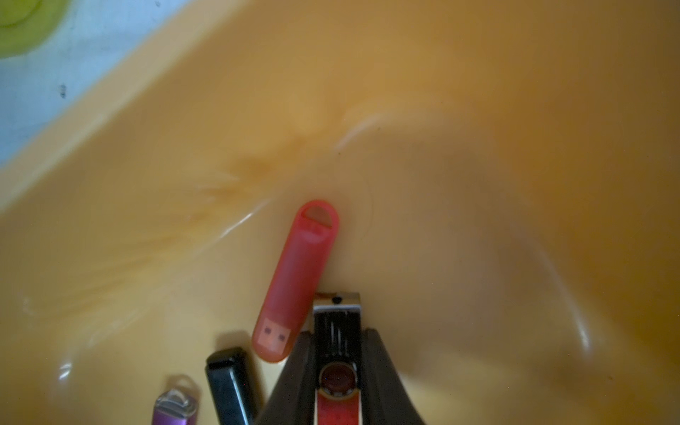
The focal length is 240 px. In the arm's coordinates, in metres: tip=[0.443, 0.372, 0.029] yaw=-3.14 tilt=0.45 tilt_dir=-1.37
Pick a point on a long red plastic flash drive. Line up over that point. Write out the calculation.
Long red plastic flash drive: pixel (298, 271)
Where the gripper would land: (337, 344)
Error right in the picture ≈ -0.015 m
Error up in the picture ≈ 0.028 m
Picture right, in the arm's axes = (cos(yaw), sin(yaw)) = (cos(-3.14), sin(-3.14)) = (-1.000, -0.002)
Picture up, in the arm's axes = (-sin(yaw), cos(yaw)) = (0.002, -1.000)
Move = error right · picture right + error up · picture up = -0.015 · (-1.000, -0.002) + 0.028 · (0.002, -1.000) = (0.015, -0.028) m
New position = tip + move = (0.443, 0.372) + (0.015, -0.028) = (0.458, 0.344) m
Distance to move = √(0.015² + (-0.028)²) = 0.032 m
Lined up before moving (within 0.02 m)? 0.032 ≥ 0.02, so no
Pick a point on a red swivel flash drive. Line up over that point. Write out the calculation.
Red swivel flash drive: pixel (337, 332)
Where the gripper would land: (337, 344)
Error right in the picture ≈ 0.001 m
Error up in the picture ≈ 0.010 m
Picture right, in the arm's axes = (cos(yaw), sin(yaw)) = (cos(-3.14), sin(-3.14)) = (-1.000, -0.002)
Picture up, in the arm's axes = (-sin(yaw), cos(yaw)) = (0.002, -1.000)
Move = error right · picture right + error up · picture up = 0.001 · (-1.000, -0.002) + 0.010 · (0.002, -1.000) = (-0.001, -0.010) m
New position = tip + move = (0.443, 0.372) + (-0.001, -0.010) = (0.442, 0.362) m
Distance to move = √((-0.001)² + (-0.010)²) = 0.010 m
Lined up before moving (within 0.02 m)? 0.010 < 0.02, so yes
